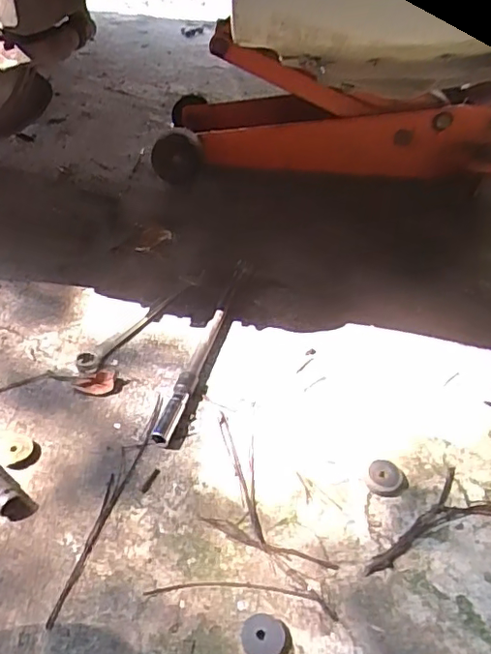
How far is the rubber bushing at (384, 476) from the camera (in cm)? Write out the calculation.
Endpoints: (365, 480), (407, 480)
Actual size ≈ 3.9 cm
Size in pixels = 407 - 365 = 42 px
Focal length ≈ 550 px
Distance from the camera = focal length · actual size / size in pixels = 550 · 3.9 / 42 = 51.1 cm
